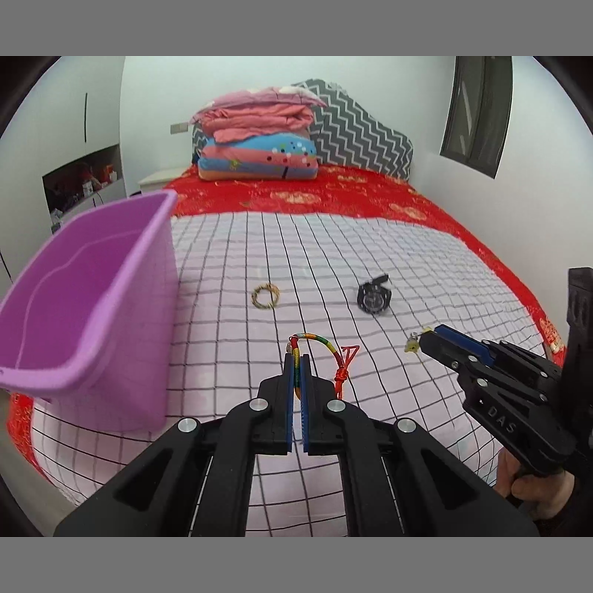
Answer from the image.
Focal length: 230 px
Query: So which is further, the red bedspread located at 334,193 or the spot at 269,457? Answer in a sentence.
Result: That's the red bedspread located at 334,193.
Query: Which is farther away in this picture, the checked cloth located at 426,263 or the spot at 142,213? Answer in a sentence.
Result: It would be the checked cloth located at 426,263.
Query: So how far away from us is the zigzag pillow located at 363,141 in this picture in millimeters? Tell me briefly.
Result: Close to 1432 millimeters.
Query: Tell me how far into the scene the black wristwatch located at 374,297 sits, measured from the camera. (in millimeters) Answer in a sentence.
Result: The camera is 407 millimeters from the black wristwatch located at 374,297.
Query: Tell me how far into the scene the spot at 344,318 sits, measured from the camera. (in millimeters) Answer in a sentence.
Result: I'd estimate 401 millimeters.
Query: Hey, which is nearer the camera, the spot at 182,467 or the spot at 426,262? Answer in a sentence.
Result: The spot at 182,467 is the nearer one.
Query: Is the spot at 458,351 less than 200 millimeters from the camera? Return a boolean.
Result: true
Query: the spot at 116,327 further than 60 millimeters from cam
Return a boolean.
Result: true
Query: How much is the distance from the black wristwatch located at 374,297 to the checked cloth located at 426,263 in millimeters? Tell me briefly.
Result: Close to 324 millimeters.
